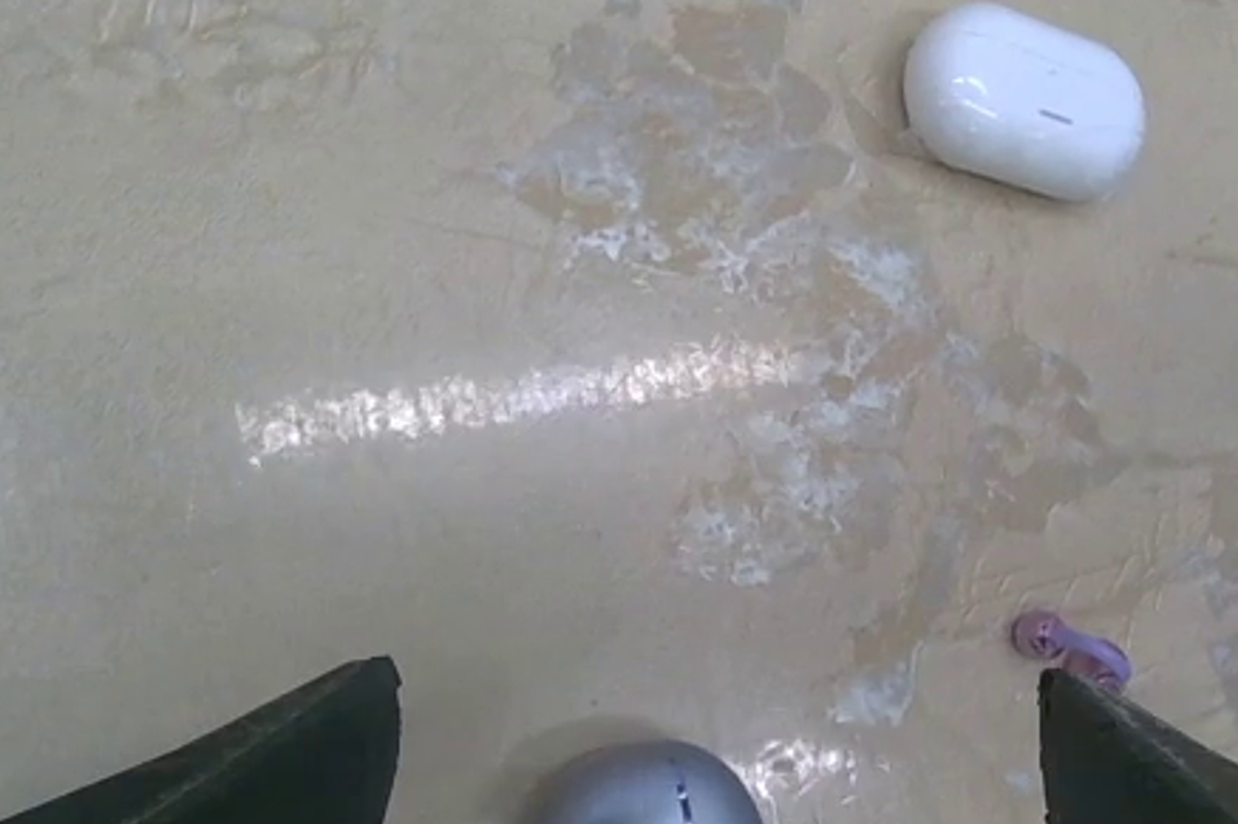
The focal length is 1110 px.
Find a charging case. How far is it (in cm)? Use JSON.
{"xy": [1024, 103], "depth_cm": 26.1}
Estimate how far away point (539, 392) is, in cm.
23.1
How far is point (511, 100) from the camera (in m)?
0.232
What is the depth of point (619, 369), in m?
0.239
